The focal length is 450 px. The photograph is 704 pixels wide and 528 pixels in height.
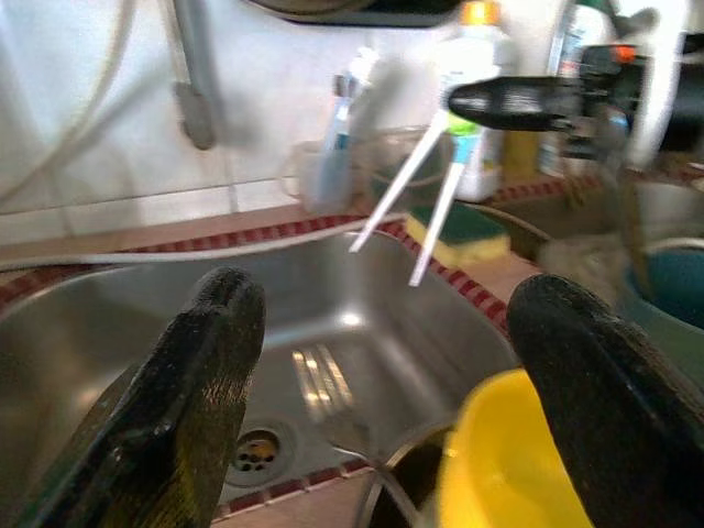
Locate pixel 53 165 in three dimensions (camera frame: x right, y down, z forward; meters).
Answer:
(-0.328, -0.102, 0.479)

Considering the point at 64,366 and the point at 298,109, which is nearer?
the point at 64,366

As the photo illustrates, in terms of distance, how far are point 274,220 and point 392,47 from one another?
0.262 meters

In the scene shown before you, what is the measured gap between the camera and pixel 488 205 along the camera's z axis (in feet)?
1.958

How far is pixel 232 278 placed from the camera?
0.305 feet

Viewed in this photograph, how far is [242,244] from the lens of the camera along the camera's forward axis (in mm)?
504

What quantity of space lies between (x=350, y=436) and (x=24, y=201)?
1.429 ft

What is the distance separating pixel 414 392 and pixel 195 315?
0.442 m

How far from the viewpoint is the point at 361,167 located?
1.725 ft

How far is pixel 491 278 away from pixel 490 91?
0.615 ft

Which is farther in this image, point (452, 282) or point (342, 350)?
point (342, 350)

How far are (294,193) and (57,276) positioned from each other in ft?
0.897

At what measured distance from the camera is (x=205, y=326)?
0.240 feet

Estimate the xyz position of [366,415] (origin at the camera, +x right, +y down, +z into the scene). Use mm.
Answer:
(11, 168, 480)

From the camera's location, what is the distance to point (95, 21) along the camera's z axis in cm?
44.0

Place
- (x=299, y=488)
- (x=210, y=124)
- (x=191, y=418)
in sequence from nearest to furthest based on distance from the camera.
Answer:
1. (x=191, y=418)
2. (x=299, y=488)
3. (x=210, y=124)

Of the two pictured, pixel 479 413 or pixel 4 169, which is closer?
pixel 479 413

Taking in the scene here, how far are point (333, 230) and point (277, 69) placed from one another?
0.199 m

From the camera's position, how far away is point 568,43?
0.598 meters

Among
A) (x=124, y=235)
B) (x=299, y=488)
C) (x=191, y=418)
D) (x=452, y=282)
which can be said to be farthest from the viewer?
(x=124, y=235)

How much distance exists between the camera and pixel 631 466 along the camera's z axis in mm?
64

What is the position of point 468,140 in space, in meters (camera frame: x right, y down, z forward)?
(0.074, -0.080, 0.296)

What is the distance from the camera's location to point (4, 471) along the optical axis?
0.350 metres
